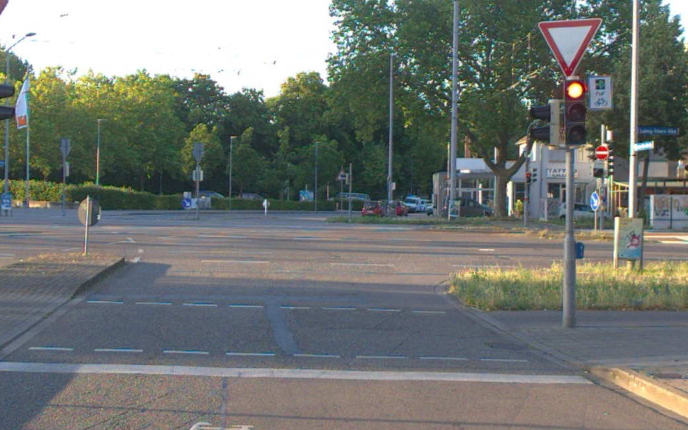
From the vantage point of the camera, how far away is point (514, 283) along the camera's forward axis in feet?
64.1

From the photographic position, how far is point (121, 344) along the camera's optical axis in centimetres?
1154

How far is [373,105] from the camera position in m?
66.1

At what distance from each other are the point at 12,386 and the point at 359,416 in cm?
300

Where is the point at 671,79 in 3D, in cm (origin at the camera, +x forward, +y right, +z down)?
(6027, 1801, -715)

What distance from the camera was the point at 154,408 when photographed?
8.12 metres

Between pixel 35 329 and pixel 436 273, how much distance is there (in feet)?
40.5

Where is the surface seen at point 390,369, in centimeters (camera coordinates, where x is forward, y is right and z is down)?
(1053, 45, 143)

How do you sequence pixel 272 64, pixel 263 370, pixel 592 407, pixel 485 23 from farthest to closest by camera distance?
1. pixel 485 23
2. pixel 272 64
3. pixel 263 370
4. pixel 592 407

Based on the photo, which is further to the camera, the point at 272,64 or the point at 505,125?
the point at 505,125

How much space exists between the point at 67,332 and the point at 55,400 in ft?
13.9

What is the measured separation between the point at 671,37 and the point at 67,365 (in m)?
54.8

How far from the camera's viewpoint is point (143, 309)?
14.8m

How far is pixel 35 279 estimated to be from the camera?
57.6 ft

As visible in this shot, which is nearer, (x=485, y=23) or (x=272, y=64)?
(x=272, y=64)

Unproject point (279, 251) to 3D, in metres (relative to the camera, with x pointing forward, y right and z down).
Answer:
(28.31, -1.71, 0.92)

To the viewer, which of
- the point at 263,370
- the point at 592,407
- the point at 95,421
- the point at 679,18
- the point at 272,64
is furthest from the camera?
the point at 679,18

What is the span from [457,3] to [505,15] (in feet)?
10.0

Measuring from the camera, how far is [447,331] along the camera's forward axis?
13981 millimetres

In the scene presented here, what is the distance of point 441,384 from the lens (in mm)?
9601

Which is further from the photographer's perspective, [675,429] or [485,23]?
[485,23]

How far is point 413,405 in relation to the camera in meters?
8.61

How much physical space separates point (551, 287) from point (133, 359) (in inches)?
366
